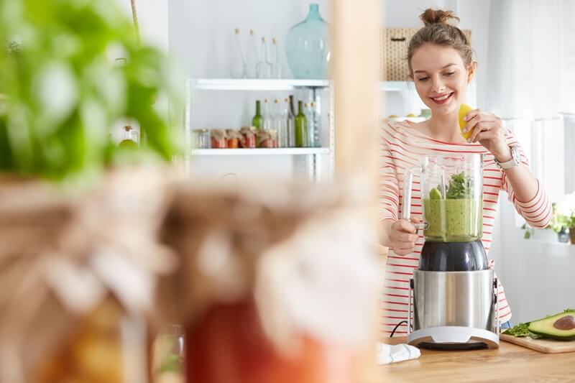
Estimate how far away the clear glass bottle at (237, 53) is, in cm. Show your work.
Edges: (238, 28), (237, 78)
Physical span: about 31.6 cm
Apparent span = sqrt((238 - 237)^2 + (78 - 28)^2) = 50 px
Focal length: about 710 px
Depth = focal length * physical span / apparent span = 710 * 31.6 / 50 = 448.7 cm
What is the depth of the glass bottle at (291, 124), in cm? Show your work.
Edges: (291, 94), (291, 147)
Physical span: about 32.0 cm
Apparent span = 147 - 94 = 53 px
Depth = focal length * physical span / apparent span = 710 * 32.0 / 53 = 428.7 cm
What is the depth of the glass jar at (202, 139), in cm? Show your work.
Edges: (201, 128), (201, 148)
Physical span: about 12.1 cm
Apparent span = 148 - 128 = 20 px
Depth = focal length * physical span / apparent span = 710 * 12.1 / 20 = 429.6 cm
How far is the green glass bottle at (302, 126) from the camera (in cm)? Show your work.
Edges: (300, 100), (302, 147)
Physical span: about 28.5 cm
Apparent span = sqrt((302 - 300)^2 + (147 - 100)^2) = 47 px
Depth = focal length * physical span / apparent span = 710 * 28.5 / 47 = 430.5 cm
